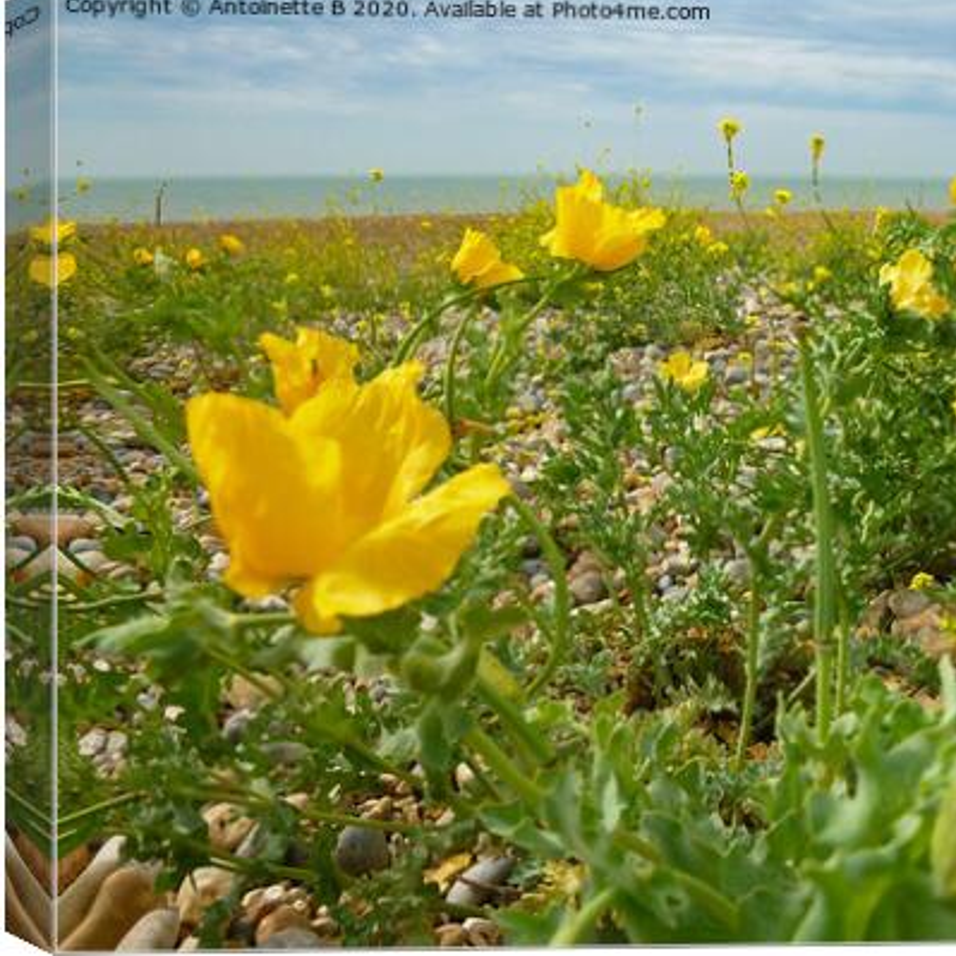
> Looking at the yellow poppy flower at 339,494, how wide is it? Reply in plain English.
The breadth of the yellow poppy flower at 339,494 is about 7.0 centimetres.
> Give me the range from the camera to the yellow flower petal at 403,552. Reply in plain English.
Measured from the camera, the yellow flower petal at 403,552 is 63.8 centimetres away.
> How long is the yellow flower petal at 403,552 please? Reply in plain English.
In the real world, the longest dimension of the yellow flower petal at 403,552 is about 6.1 centimetres.
> Please tell me the depth of the yellow poppy flower at 339,494 as seen from the camera. Reply in plain English.
The range from the camera to the yellow poppy flower at 339,494 is 65.0 centimetres.
